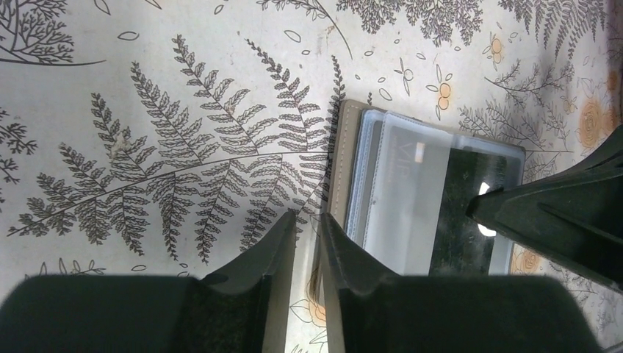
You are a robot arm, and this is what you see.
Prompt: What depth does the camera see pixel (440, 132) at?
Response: about 19.0 cm

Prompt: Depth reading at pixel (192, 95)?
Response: about 12.7 cm

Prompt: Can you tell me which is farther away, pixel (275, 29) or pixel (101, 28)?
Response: pixel (275, 29)

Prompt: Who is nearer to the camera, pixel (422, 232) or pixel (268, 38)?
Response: pixel (268, 38)

